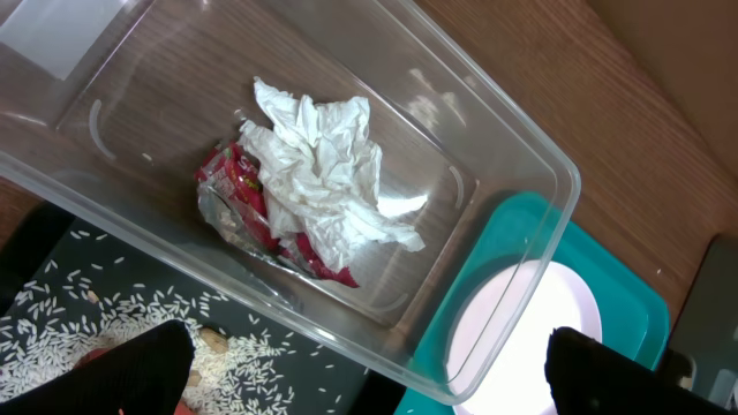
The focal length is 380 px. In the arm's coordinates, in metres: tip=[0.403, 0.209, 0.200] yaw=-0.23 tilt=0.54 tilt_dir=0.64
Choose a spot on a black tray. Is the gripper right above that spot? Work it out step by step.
Black tray: pixel (69, 287)
Going straight down, the gripper lands at: (275, 246)
Gap right in the picture ≈ -0.128 m
Gap up in the picture ≈ -0.025 m
Picture right, in the arm's axes = (cos(yaw), sin(yaw)) = (cos(-0.23), sin(-0.23)) = (0.974, -0.228)
Picture up, in the arm's axes = (-sin(yaw), cos(yaw)) = (0.228, 0.974)
Move = gap right · picture right + gap up · picture up = -0.128 · (0.974, -0.228) + (-0.025) · (0.228, 0.974) = (-0.130, 0.005) m
Target = tip + move = (0.403, 0.209) + (-0.130, 0.005) = (0.273, 0.214) m
Length of the move = √((-0.130)² + 0.005²) = 0.130 m
Lined up (within 0.02 m)? 0.130 ≥ 0.02, so no
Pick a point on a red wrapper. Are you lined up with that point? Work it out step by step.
Red wrapper: pixel (249, 189)
Going straight down, the gripper lands at: (275, 246)
Gap right in the picture ≈ -0.016 m
Gap up in the picture ≈ 0.039 m
Picture right, in the arm's axes = (cos(yaw), sin(yaw)) = (cos(-0.23), sin(-0.23)) = (0.974, -0.228)
Picture up, in the arm's axes = (-sin(yaw), cos(yaw)) = (0.228, 0.974)
Move = gap right · picture right + gap up · picture up = -0.016 · (0.974, -0.228) + 0.039 · (0.228, 0.974) = (-0.007, 0.042) m
Target = tip + move = (0.403, 0.209) + (-0.007, 0.042) = (0.396, 0.251) m
Length of the move = √((-0.007)² + 0.042²) = 0.043 m
Lined up (within 0.02 m)? 0.043 ≥ 0.02, so no
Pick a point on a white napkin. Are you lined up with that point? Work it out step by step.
White napkin: pixel (323, 173)
Going straight down, the gripper lands at: (275, 246)
Gap right in the picture ≈ 0.033 m
Gap up in the picture ≈ 0.051 m
Picture right, in the arm's axes = (cos(yaw), sin(yaw)) = (cos(-0.23), sin(-0.23)) = (0.974, -0.228)
Picture up, in the arm's axes = (-sin(yaw), cos(yaw)) = (0.228, 0.974)
Move = gap right · picture right + gap up · picture up = 0.033 · (0.974, -0.228) + 0.051 · (0.228, 0.974) = (0.044, 0.042) m
Target = tip + move = (0.403, 0.209) + (0.044, 0.042) = (0.447, 0.251) m
Length of the move = √(0.044² + 0.042²) = 0.061 m
Lined up (within 0.02 m)? 0.061 ≥ 0.02, so no
